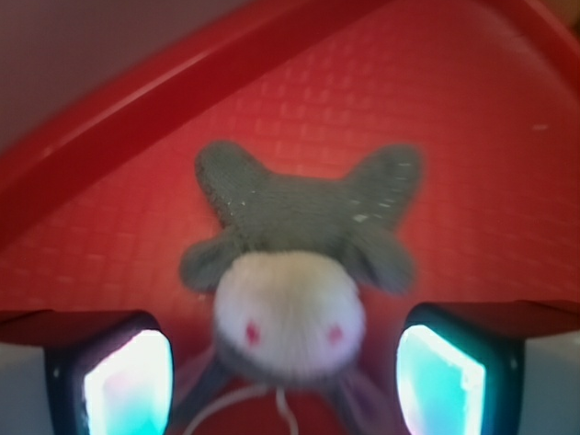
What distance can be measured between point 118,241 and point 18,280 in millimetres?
35

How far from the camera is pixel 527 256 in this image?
4.31 inches

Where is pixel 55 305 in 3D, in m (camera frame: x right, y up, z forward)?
(-0.074, -0.028, 0.088)

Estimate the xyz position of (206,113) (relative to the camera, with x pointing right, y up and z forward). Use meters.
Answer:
(-0.030, 0.038, 0.109)

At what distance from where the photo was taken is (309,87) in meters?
0.12

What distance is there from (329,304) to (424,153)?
0.259ft

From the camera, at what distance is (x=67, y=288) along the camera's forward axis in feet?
0.29

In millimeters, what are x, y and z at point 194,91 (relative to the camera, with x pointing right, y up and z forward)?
(-33, 44, 104)

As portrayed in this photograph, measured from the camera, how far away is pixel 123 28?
0.11m

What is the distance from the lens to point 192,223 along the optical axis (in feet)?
0.32

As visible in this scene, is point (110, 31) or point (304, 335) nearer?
point (304, 335)

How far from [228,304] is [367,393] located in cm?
5.5

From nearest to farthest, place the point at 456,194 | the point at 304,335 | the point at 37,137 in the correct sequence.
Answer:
the point at 304,335 < the point at 37,137 < the point at 456,194

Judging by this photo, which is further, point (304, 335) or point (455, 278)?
point (455, 278)

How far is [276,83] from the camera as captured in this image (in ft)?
0.38

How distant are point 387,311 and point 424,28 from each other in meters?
0.12

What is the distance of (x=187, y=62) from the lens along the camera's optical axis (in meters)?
0.10

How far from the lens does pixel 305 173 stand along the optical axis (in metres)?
0.11

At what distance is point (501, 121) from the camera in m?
0.12

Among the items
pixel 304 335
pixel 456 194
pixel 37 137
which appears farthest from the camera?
pixel 456 194

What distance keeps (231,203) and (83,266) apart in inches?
2.15
